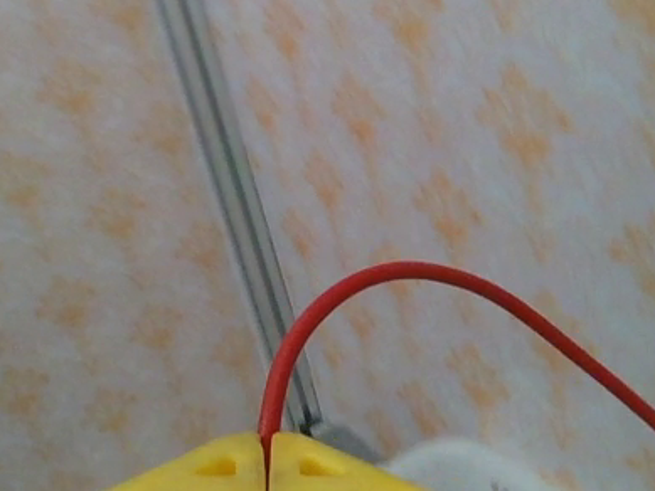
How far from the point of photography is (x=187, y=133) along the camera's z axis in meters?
0.63

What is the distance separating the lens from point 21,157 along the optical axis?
554 millimetres

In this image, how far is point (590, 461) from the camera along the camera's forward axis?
0.39 metres

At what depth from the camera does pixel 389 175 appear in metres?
0.45

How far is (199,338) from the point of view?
68.3 cm

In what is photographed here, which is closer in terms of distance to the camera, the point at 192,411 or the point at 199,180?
the point at 199,180

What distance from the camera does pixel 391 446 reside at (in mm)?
617

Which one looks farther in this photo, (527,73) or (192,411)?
(192,411)

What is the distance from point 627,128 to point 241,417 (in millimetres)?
554

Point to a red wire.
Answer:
[404, 269]

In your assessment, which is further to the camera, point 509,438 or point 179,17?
point 179,17

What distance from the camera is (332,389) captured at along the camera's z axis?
689 millimetres

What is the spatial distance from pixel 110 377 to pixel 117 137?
0.24 m

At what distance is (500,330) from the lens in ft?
1.35

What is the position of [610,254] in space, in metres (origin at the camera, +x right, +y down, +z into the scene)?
(0.131, 0.004, 0.317)

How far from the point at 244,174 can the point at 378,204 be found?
0.20 m

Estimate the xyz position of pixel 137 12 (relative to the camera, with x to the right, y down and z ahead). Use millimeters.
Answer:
(-173, -212, 578)

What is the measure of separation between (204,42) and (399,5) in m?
0.27
